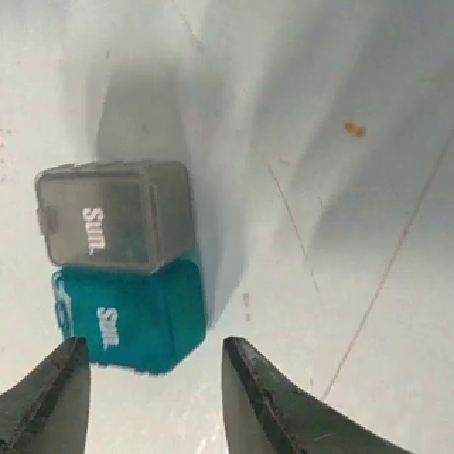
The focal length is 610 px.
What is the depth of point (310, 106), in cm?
14.4
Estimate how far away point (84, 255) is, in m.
0.17
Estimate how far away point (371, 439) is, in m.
0.09
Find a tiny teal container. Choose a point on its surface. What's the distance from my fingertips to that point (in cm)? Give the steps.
Where the fingertips would meet: pixel (155, 348), depth ~ 14.9 cm
Tiny teal container: pixel (137, 314), depth ~ 16.5 cm
Ahead = object depth - fingertip depth = 16.5 - 14.9 = 1.6 cm
Right of the fingertips ~ -0.5 cm
Down from the fingertips ~ -0.7 cm
Straight-line distance = sqrt(ahead**2 + right**2 + down**2) = sqrt(1.6**2 + (-0.5)**2 + (-0.7)**2) = 1.8 cm
